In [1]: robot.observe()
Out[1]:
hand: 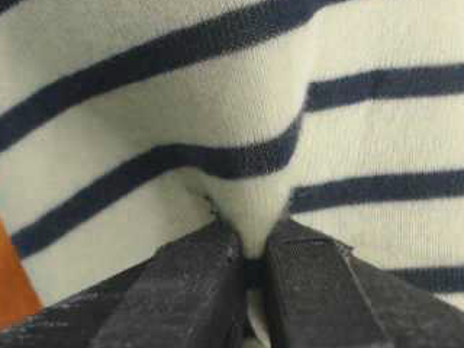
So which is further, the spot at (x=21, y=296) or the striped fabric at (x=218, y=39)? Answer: The spot at (x=21, y=296).
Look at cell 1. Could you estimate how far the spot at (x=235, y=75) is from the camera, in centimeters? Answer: 16.0 cm.
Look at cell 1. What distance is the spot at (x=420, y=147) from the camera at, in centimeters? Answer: 17.4 cm.
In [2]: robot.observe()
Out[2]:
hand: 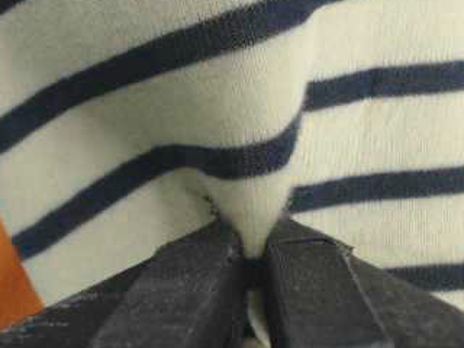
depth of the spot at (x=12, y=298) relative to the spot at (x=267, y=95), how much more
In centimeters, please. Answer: 21.7 cm.
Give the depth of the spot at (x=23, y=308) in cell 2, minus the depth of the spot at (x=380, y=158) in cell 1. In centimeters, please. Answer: 20.6 cm.
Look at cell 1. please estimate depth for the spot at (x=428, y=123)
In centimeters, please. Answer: 17.3 cm.
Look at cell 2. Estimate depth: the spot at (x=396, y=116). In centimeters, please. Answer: 17.4 cm.
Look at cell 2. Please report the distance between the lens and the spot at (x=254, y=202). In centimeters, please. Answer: 16.1 cm.
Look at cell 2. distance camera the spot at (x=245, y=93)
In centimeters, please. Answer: 16.0 cm.
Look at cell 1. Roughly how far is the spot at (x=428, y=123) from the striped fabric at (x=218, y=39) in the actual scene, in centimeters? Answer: 4.4 cm.
